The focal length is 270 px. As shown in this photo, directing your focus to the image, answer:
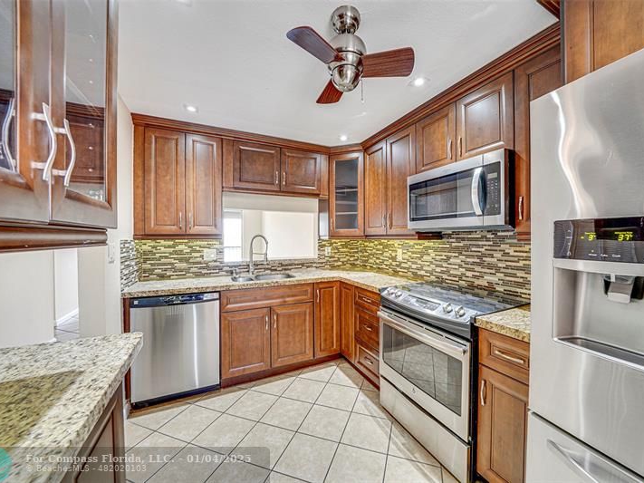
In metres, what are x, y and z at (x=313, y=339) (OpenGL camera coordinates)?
(-0.07, -1.00, -2.83)

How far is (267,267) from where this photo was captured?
3.18 m

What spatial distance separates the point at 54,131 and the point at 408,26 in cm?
153

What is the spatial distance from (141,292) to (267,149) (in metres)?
1.78

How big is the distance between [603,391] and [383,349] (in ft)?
4.64

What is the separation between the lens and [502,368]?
1307 millimetres

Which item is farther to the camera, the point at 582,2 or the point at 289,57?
the point at 289,57

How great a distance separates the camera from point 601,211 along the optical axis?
85 cm

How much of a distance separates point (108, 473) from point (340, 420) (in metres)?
1.55

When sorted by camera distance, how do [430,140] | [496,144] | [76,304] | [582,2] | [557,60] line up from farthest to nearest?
1. [76,304]
2. [430,140]
3. [496,144]
4. [557,60]
5. [582,2]

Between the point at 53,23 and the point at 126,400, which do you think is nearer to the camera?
the point at 53,23

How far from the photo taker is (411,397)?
1819 millimetres

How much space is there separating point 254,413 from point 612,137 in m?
2.56

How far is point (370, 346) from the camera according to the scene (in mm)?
2440

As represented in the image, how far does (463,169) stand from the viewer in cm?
175

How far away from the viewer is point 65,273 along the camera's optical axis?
175 inches

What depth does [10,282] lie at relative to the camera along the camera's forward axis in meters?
1.64

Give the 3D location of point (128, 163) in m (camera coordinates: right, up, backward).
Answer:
(-1.59, 0.64, -2.38)

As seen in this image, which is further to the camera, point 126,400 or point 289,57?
point 126,400

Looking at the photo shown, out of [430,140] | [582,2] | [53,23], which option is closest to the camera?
[53,23]

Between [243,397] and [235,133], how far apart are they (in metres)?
2.46

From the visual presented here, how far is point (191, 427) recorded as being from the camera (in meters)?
2.03

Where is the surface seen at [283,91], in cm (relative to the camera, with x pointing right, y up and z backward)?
(-27, 111, -205)
